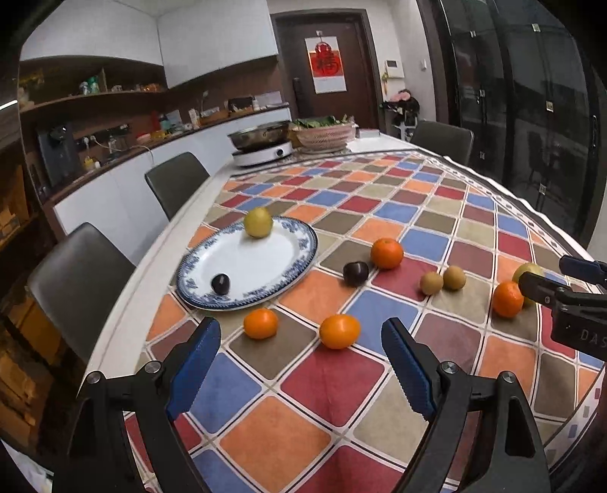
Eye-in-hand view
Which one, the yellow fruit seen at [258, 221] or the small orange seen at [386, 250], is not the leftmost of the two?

The small orange

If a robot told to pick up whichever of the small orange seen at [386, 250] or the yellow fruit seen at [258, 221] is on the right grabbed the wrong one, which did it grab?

The yellow fruit

